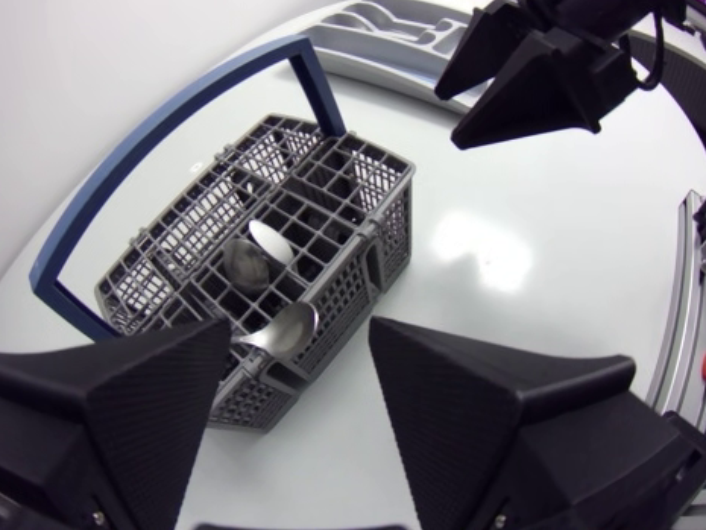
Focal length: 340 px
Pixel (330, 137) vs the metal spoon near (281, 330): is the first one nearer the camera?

nope

